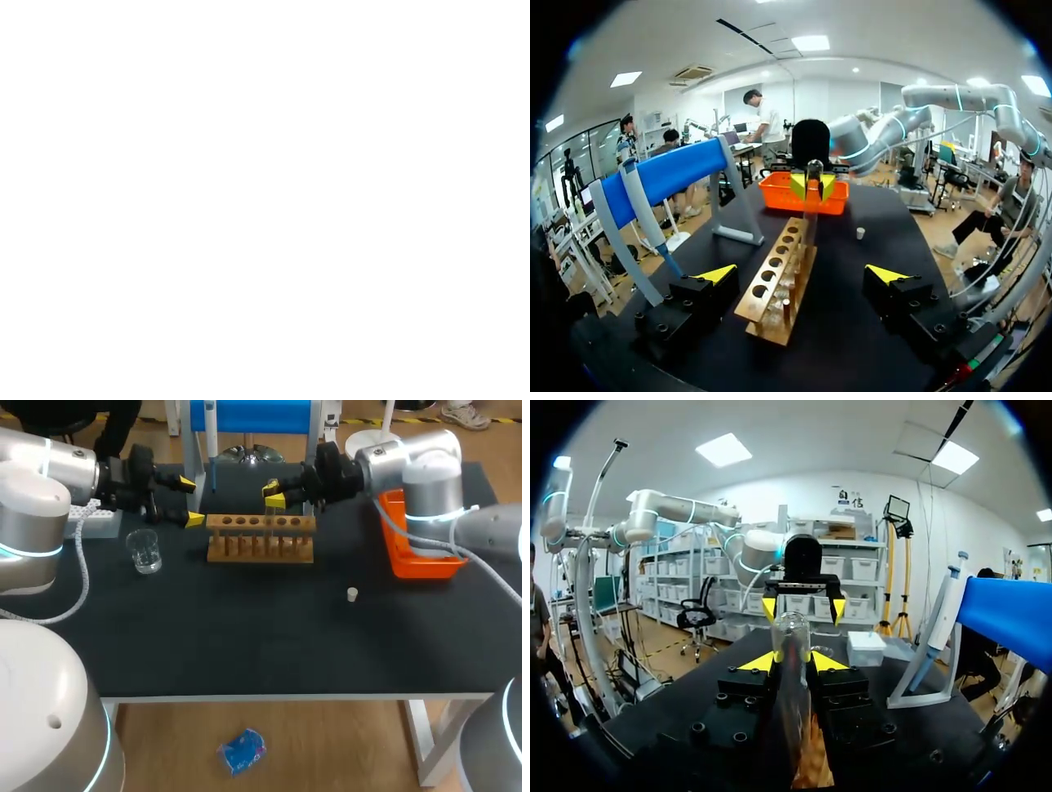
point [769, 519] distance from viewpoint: 2.4 meters
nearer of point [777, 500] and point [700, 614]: Point [700, 614]
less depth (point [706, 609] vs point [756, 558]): Point [756, 558]
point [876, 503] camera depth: 2.0 meters
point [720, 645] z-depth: 2.1 meters
